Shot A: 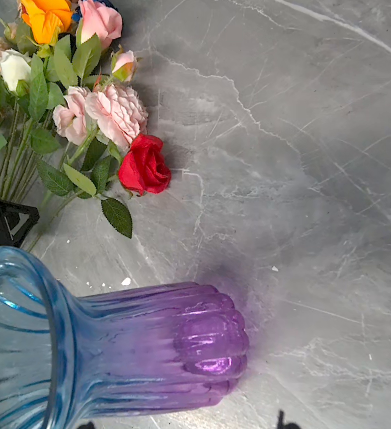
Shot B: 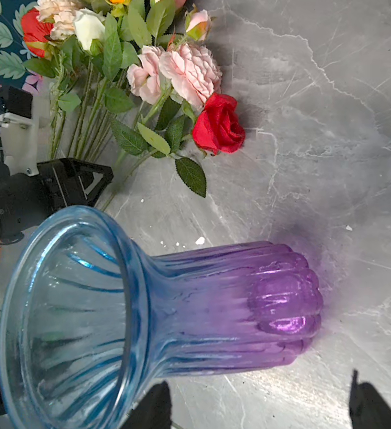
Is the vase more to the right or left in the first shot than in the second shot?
left
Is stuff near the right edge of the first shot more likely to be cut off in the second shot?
yes
